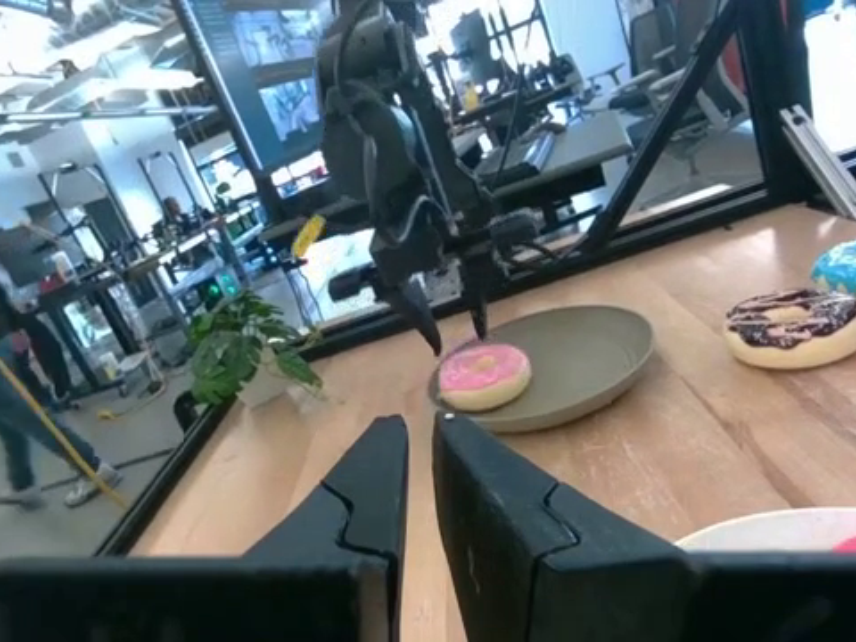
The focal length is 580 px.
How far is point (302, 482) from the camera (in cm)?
51.7
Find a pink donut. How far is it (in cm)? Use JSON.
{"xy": [484, 373], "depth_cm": 50.0}
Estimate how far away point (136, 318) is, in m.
4.044
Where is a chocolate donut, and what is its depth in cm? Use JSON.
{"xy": [796, 329], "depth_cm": 38.6}
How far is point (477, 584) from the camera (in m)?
0.080
